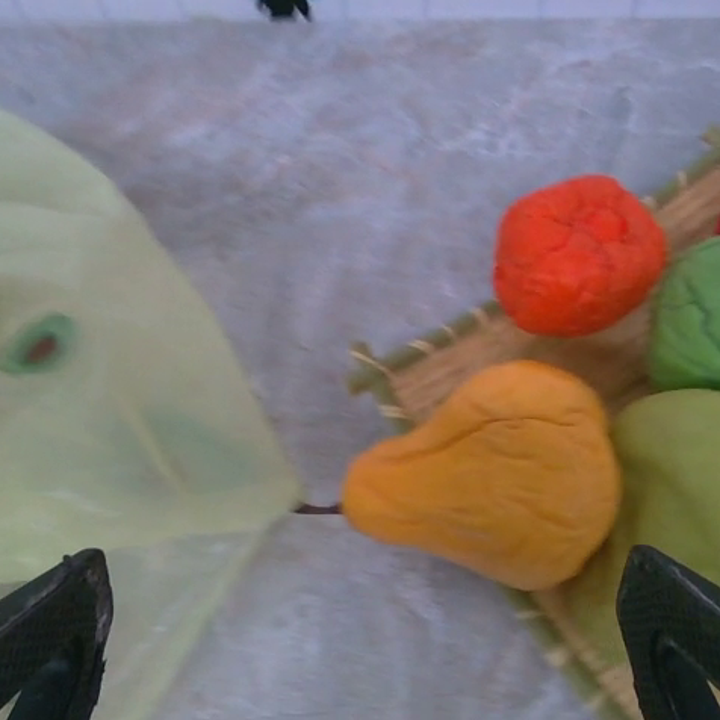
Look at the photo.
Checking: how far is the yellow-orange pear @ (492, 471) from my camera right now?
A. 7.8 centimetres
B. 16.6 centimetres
B
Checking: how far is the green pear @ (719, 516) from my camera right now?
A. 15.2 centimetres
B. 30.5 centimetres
A
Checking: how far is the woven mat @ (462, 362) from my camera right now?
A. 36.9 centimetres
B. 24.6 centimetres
B
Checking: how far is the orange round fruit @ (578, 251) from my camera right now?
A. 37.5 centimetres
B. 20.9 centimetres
B
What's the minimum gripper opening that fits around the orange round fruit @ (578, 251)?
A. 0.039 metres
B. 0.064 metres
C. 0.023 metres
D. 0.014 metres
B
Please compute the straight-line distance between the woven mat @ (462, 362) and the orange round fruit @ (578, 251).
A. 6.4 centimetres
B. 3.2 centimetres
A
